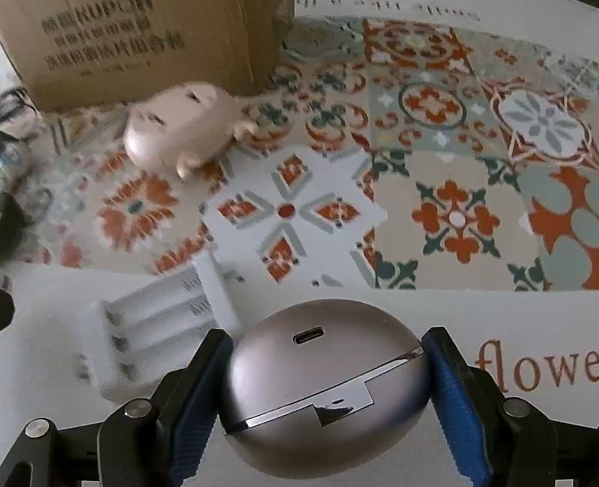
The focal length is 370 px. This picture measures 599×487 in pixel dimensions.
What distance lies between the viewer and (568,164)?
20.5 cm

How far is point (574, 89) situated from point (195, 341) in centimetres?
37.3

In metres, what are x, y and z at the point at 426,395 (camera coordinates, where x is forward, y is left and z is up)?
(0.091, -0.034, -0.042)

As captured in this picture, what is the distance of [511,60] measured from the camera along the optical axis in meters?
0.278

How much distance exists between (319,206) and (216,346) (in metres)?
0.113

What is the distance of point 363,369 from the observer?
88mm

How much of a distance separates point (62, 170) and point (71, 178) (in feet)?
0.054

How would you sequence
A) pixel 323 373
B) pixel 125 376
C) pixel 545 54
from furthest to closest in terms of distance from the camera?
pixel 545 54 → pixel 125 376 → pixel 323 373

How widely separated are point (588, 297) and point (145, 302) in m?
0.231

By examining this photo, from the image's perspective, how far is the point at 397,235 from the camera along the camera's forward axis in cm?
18.4

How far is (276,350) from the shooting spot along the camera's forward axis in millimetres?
93

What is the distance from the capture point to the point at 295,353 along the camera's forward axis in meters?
0.091

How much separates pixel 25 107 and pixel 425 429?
17.35 inches

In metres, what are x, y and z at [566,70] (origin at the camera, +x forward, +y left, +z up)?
(0.276, -0.271, 0.180)

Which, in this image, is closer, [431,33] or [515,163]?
[515,163]

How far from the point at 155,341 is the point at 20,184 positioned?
0.197m

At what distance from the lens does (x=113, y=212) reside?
206 millimetres

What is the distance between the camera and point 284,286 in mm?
174

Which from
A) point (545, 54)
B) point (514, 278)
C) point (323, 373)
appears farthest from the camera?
point (545, 54)

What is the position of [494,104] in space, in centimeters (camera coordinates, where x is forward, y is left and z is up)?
(24.1, -14.8, 10.7)

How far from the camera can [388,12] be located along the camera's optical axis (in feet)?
1.080

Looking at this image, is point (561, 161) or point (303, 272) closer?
point (303, 272)

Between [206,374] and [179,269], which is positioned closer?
[206,374]
